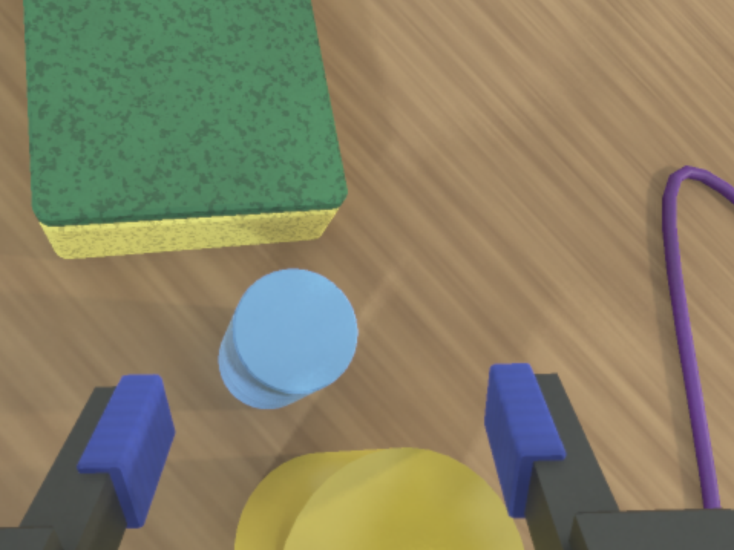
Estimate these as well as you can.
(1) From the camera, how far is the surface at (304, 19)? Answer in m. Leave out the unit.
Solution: 0.162
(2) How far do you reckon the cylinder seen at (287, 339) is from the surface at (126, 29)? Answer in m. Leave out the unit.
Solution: 0.088
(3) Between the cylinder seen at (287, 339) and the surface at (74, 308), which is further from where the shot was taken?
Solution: surface at (74, 308)
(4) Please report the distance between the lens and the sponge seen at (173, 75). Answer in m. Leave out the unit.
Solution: 0.145
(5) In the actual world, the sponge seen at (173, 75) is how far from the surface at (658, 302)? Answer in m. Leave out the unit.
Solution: 0.173
